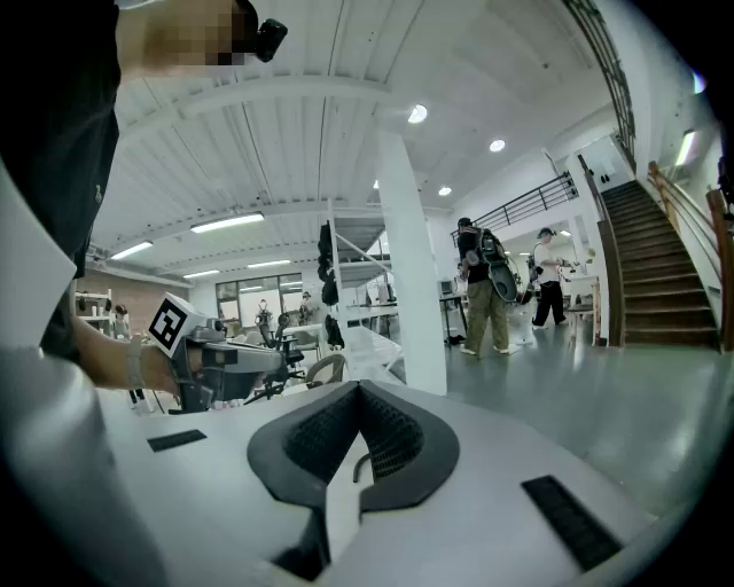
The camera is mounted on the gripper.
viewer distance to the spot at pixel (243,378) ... 0.20 m
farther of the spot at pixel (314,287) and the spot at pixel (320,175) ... the spot at pixel (314,287)
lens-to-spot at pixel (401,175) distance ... 1.22 m
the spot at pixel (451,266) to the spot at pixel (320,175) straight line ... 5.87 m
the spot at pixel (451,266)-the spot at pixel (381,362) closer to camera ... the spot at pixel (381,362)
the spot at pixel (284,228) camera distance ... 3.37 m
